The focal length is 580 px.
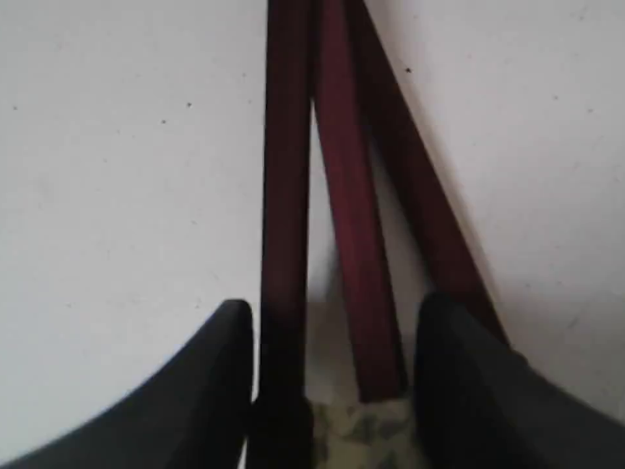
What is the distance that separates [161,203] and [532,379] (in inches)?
4.42

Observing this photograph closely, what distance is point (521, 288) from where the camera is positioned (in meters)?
0.135

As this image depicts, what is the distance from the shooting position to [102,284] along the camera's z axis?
16.5 cm

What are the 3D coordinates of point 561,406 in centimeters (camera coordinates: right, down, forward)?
(3.2, 2.2, 7.7)

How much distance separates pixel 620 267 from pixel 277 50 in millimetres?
89

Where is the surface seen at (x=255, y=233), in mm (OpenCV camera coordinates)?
(-15, 0, 155)

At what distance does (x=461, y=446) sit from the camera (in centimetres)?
9.0

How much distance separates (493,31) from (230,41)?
0.073 m

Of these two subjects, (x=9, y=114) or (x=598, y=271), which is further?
(x=9, y=114)

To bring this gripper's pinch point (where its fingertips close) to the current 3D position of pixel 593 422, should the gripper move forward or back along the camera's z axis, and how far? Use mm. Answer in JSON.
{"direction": "back", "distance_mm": 51}

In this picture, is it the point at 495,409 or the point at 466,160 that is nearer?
the point at 495,409

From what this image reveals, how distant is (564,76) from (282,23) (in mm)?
70

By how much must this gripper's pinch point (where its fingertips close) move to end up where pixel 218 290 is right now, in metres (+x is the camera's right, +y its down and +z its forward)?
(-0.029, -0.008, 0.032)

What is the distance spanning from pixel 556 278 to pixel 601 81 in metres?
0.048

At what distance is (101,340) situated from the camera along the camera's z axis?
0.532 feet

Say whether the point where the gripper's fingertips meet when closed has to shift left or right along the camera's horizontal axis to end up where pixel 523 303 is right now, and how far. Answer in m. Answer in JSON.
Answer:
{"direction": "right", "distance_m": 0.044}

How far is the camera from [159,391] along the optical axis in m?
0.083

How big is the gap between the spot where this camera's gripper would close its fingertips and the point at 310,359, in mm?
23

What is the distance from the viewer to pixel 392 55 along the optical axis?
0.153 metres

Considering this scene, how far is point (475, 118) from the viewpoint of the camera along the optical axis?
0.144 meters

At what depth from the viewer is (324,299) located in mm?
146

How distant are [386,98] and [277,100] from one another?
0.109 ft

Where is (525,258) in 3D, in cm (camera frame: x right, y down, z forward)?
(4.9, 0.6, 13.6)

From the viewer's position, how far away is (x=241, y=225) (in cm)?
15.6

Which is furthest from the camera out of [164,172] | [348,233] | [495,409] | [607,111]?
[164,172]

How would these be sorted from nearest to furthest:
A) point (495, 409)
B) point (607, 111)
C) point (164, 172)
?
point (495, 409) → point (607, 111) → point (164, 172)

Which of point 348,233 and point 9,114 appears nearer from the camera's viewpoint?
point 348,233
